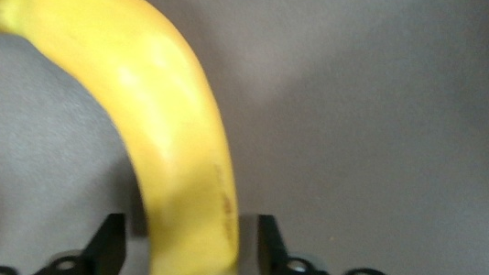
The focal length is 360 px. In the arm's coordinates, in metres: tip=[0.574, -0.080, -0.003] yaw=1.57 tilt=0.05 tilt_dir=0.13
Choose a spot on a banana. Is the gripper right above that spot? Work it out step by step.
Banana: pixel (94, 27)
Where the gripper would land: (190, 243)
Gap right in the image ≈ -0.026 m
Gap up in the image ≈ 0.095 m
Image right, in the arm's axes = (cos(yaw), sin(yaw)) = (cos(1.57), sin(1.57)) = (0.001, 1.000)
Image up, in the arm's axes = (-sin(yaw), cos(yaw)) = (-1.000, 0.001)
Move = gap right × image right + gap up × image up = -0.026 × (0.001, 1.000) + 0.095 × (-1.000, 0.001) = (-0.095, -0.026) m
Goal = tip + move = (0.574, -0.080) + (-0.095, -0.026) = (0.479, -0.106) m
Distance to move = √((-0.095)² + (-0.026)²) = 0.098 m
Lined up (within 0.02 m)? 0.098 ≥ 0.02, so no
